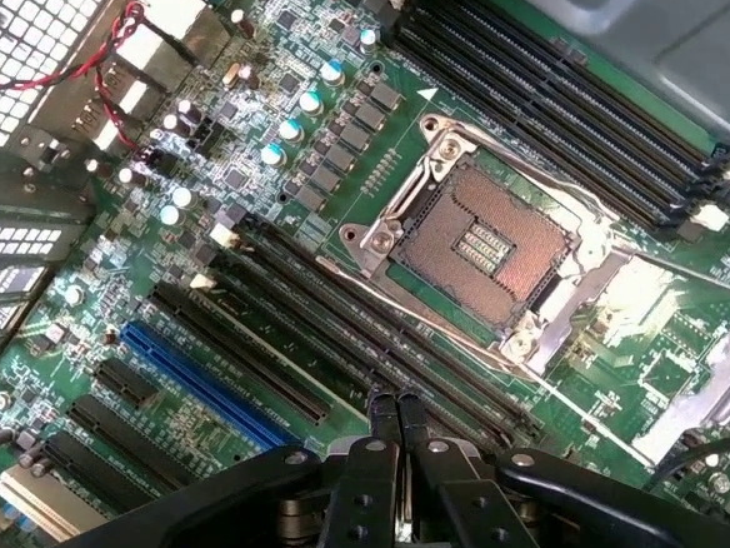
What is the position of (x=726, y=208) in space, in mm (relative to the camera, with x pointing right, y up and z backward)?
(147, 27, -200)

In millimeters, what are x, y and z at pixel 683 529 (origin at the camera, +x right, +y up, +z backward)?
(51, -41, -80)

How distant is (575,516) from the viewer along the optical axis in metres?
0.092

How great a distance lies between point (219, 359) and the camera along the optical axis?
212mm

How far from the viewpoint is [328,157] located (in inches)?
7.88

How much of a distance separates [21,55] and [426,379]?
185mm

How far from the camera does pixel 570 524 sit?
94mm

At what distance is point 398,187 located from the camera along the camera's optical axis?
205 millimetres

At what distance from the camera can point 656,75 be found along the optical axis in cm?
19.1

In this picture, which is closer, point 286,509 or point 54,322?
point 286,509

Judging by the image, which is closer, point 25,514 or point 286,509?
point 286,509

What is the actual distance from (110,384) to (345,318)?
10.3 centimetres

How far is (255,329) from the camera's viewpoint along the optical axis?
19.7cm

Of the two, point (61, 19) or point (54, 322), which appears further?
point (54, 322)

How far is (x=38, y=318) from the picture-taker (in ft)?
0.708

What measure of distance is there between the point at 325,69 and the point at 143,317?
13.1 centimetres

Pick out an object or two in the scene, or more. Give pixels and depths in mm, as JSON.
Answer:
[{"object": "motherboard", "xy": [335, 152], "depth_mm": 200}]

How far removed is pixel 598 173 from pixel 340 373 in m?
0.132
